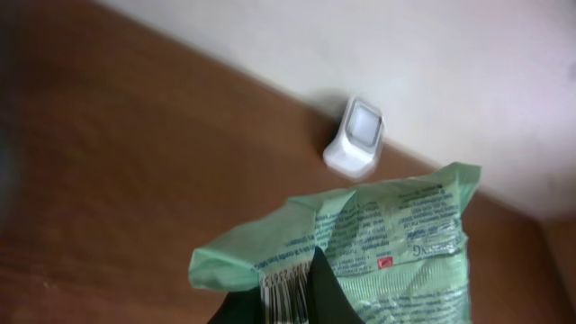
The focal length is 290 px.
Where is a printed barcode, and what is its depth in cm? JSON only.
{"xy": [284, 295], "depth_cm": 6.7}
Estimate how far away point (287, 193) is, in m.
0.499
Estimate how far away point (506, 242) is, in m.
0.786
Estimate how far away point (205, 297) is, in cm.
36.7
